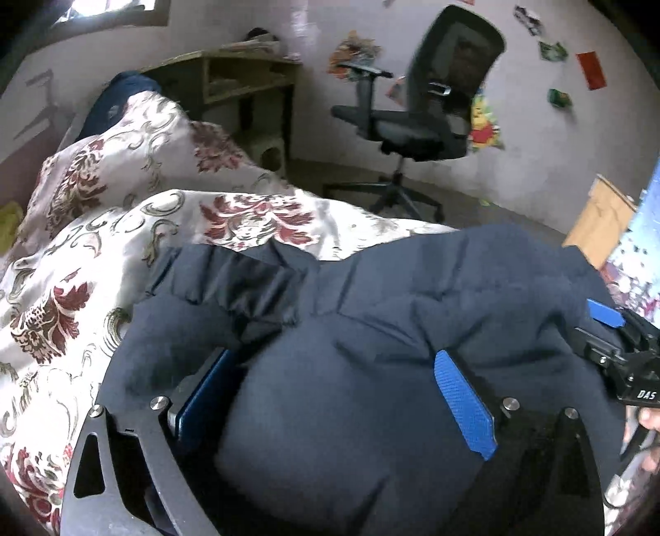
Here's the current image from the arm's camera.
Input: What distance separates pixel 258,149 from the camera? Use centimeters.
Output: 111.4 centimeters.
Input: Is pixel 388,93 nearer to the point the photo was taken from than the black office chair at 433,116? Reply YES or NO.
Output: NO.
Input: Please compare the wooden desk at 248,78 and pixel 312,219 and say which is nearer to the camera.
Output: It's pixel 312,219.
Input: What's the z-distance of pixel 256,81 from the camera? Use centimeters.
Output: Its depth is about 74.5 centimeters.
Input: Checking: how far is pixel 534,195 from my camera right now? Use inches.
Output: Its depth is about 58.2 inches.
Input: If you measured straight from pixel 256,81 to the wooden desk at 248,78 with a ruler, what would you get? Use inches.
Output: The distance is about 2.9 inches.
